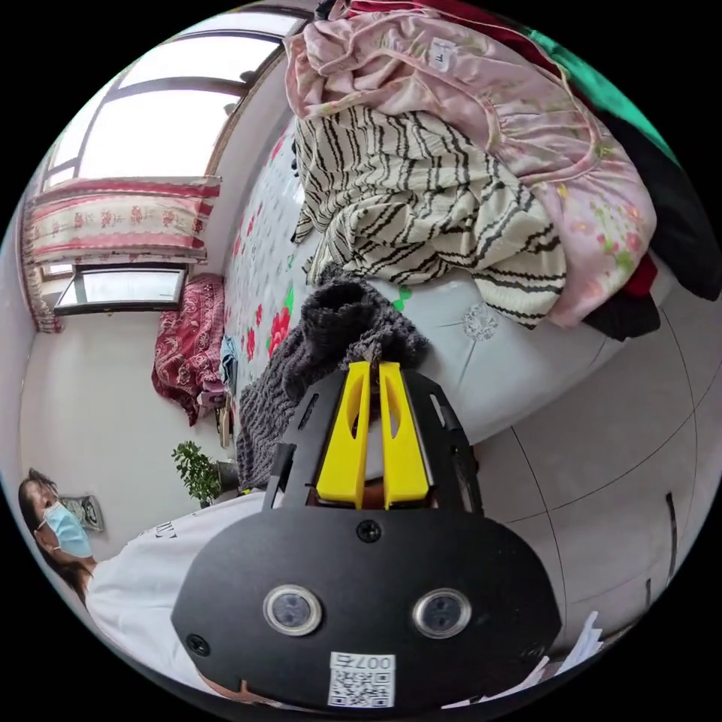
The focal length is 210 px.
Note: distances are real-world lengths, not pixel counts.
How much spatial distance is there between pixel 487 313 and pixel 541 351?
6.3cm

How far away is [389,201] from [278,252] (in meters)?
0.56

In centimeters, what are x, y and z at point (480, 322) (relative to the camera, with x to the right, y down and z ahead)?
(11.4, -4.6, 18.4)

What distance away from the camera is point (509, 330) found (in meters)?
0.17

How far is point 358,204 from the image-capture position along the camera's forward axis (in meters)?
0.20

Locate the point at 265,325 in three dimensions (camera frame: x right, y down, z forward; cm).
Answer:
(-34.9, -15.6, 69.2)

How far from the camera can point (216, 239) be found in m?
1.51

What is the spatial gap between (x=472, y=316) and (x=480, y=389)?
2.92 inches

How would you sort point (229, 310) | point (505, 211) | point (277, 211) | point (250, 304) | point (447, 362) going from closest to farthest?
point (505, 211), point (447, 362), point (277, 211), point (250, 304), point (229, 310)

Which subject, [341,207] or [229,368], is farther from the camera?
[229,368]

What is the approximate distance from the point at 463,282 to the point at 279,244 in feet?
2.14

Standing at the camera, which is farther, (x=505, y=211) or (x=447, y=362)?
(x=447, y=362)

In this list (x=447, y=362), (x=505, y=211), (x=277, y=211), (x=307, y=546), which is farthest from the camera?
(x=277, y=211)

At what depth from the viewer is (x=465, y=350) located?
19.9 centimetres

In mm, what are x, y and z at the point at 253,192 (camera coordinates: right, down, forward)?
(-829, -1331, 1132)

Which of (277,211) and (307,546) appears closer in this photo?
(307,546)

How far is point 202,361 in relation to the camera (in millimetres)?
1422

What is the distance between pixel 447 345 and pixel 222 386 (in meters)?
1.83

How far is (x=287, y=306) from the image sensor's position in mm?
531

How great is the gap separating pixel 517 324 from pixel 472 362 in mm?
58

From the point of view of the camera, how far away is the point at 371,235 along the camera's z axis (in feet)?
0.73

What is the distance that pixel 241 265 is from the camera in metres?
1.15

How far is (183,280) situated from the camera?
1.63 m
